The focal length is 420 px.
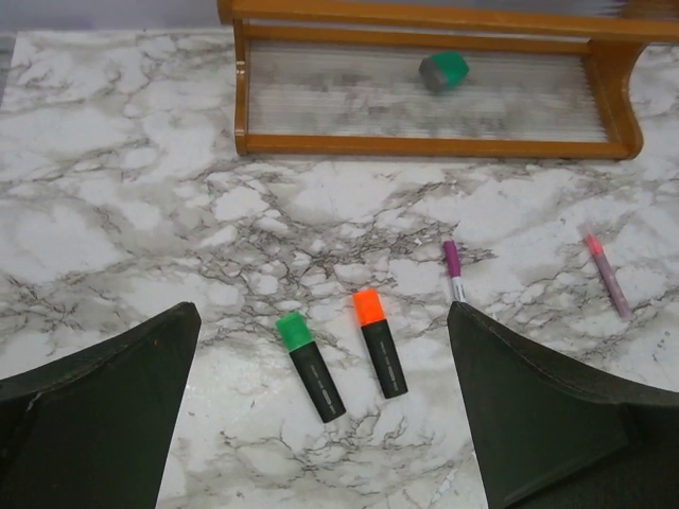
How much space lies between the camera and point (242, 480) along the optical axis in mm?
366

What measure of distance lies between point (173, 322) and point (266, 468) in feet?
0.978

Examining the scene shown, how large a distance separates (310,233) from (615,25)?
1.198 ft

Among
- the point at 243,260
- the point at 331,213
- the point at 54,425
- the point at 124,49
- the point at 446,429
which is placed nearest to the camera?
the point at 54,425

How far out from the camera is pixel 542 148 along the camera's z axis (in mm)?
506

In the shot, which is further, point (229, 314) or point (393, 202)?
point (393, 202)

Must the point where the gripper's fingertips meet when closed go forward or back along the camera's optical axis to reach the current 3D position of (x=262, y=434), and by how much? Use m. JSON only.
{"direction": "forward", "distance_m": 0.232}

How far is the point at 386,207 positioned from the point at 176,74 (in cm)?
31.0

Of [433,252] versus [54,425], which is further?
[433,252]

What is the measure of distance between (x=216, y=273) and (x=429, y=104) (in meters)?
0.342

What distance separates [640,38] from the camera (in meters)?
0.406

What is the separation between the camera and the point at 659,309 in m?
0.471

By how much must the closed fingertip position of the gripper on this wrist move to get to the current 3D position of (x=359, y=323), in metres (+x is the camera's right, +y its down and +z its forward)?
(0.023, 0.047, 0.278)

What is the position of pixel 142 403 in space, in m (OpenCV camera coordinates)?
(-0.052, 0.037, 0.107)

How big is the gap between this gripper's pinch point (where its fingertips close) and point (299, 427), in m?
0.277

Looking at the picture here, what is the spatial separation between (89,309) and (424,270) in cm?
34.3

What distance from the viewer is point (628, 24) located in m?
0.403

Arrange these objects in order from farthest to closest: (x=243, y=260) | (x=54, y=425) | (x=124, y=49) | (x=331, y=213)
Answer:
(x=124, y=49)
(x=331, y=213)
(x=243, y=260)
(x=54, y=425)

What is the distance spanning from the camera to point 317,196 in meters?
0.473

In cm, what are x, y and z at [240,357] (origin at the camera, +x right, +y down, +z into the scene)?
(-10.0, 9.5, 40.3)

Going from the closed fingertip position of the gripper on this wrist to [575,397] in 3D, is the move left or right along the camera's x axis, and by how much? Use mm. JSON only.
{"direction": "right", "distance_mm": 46}

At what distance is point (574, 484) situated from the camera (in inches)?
2.80

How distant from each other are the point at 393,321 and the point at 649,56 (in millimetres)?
585

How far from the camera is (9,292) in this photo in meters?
0.400

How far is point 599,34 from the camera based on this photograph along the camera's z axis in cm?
39.8

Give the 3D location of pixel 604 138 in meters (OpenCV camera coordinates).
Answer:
(0.350, -0.163, 0.551)
